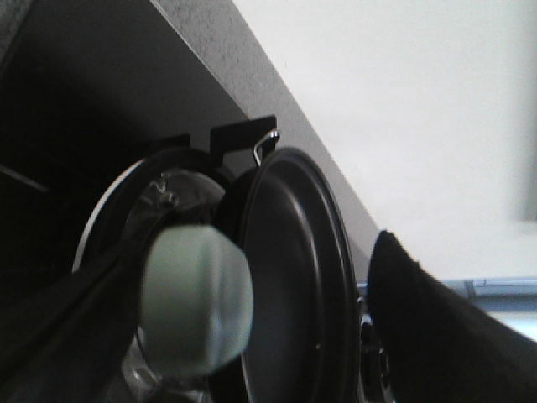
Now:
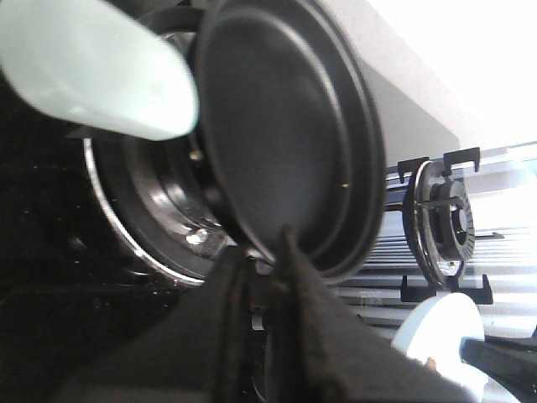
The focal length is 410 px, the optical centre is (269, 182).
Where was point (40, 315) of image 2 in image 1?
out of view
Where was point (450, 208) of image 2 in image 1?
[379, 351]
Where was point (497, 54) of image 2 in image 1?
[419, 205]
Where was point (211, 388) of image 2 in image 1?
on the gripper
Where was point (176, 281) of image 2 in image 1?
out of view
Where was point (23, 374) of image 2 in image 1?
out of view
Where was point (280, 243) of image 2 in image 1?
on the gripper
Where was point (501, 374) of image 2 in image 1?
out of view
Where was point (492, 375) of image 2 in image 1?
out of view
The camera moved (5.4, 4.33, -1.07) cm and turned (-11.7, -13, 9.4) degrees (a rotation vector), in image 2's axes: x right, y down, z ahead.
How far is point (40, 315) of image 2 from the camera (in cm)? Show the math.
In image 1: out of view, so can't triangulate
Depth: about 18.7 cm
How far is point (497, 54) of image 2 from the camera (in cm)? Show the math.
In image 1: (419, 205)
Lens distortion: small
With the camera's turn undone = (419, 205) rotated by (11.7, 13, -9.4) degrees = (535, 82)
Shift in x = 535 - 497 = 38 px
Pixels from centre = 535 - 269 = 266 px
Depth = (focal length * move right - pixels from centre * move ahead) / shift = (410 * 5.4 - 266 * (-1.07)) / 38 = (2214 - (-284.62)) / 38 = 2498.62 / 38 = 65.8 cm
